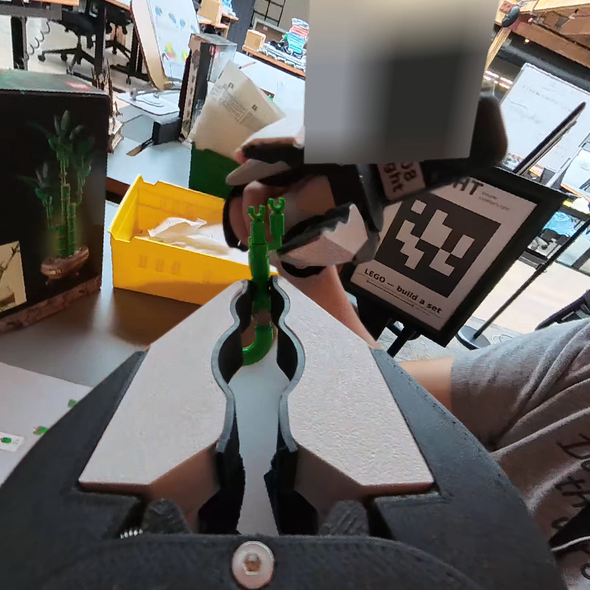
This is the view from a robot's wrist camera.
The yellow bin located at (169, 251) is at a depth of 495 millimeters.
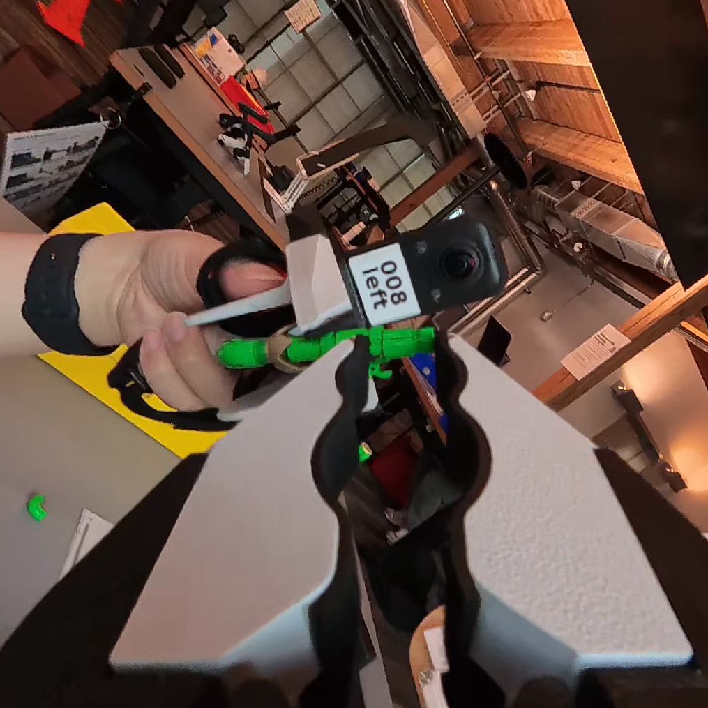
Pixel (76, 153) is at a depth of 1679 millimeters.
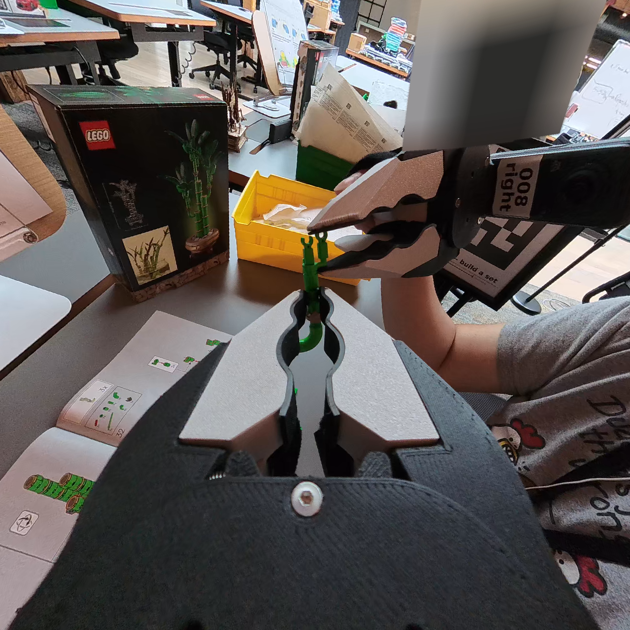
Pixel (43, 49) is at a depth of 1288 millimeters.
